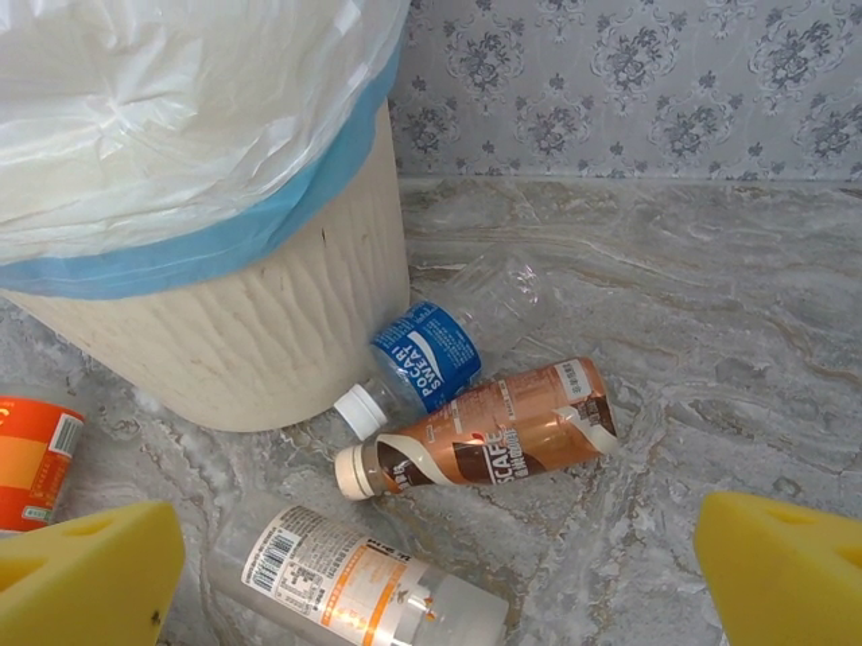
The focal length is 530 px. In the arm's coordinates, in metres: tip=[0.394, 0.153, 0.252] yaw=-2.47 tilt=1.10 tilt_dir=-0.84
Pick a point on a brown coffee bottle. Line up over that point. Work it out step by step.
Brown coffee bottle: at (492, 438)
Where the gripper would land: below the picture
Error right in the picture ≈ 0.011 m
Error up in the picture ≈ 0.099 m
Picture right, in the arm's axes = (cos(yaw), sin(yaw)) = (cos(-2.47), sin(-2.47)) = (-0.783, -0.622)
Picture up, in the arm's axes = (-sin(yaw), cos(yaw)) = (0.622, -0.783)
Move = error right * picture right + error up * picture up = 0.011 * (-0.783, -0.622) + 0.099 * (0.622, -0.783) = (0.053, -0.084) m
Goal = tip + move = (0.394, 0.153) + (0.053, -0.084) = (0.447, 0.069) m
Distance to move = sqrt(0.053^2 + (-0.084)^2) = 0.099 m
Lined up to begin with (within 0.02 m)? 0.099 >= 0.02, so no
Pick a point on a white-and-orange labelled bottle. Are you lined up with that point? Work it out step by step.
White-and-orange labelled bottle: at (358, 586)
Where the gripper would land: below the picture
Error right in the picture ≈ -0.058 m
Error up in the picture ≈ 0.025 m
Picture right, in the arm's axes = (cos(yaw), sin(yaw)) = (cos(-2.47), sin(-2.47)) = (-0.783, -0.622)
Picture up, in the arm's axes = (-sin(yaw), cos(yaw)) = (0.622, -0.783)
Move = error right * picture right + error up * picture up = -0.058 * (-0.783, -0.622) + 0.025 * (0.622, -0.783) = (0.061, 0.017) m
Goal = tip + move = (0.394, 0.153) + (0.061, 0.017) = (0.455, 0.170) m
Distance to move = sqrt(0.061^2 + 0.017^2) = 0.063 m
Lined up (within 0.02 m)? 0.063 >= 0.02, so no
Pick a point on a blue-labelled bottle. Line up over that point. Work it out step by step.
Blue-labelled bottle: at (426, 357)
Where the gripper would land: below the picture
Error right in the picture ≈ -0.024 m
Error up in the picture ≈ 0.148 m
Picture right, in the arm's axes = (cos(yaw), sin(yaw)) = (cos(-2.47), sin(-2.47)) = (-0.783, -0.622)
Picture up, in the arm's axes = (-sin(yaw), cos(yaw)) = (0.622, -0.783)
Move = error right * picture right + error up * picture up = -0.024 * (-0.783, -0.622) + 0.148 * (0.622, -0.783) = (0.111, -0.101) m
Goal = tip + move = (0.394, 0.153) + (0.111, -0.101) = (0.505, 0.052) m
Distance to move = sqrt(0.111^2 + (-0.101)^2) = 0.150 m
Lined up to begin with (within 0.02 m)? 0.150 >= 0.02, so no
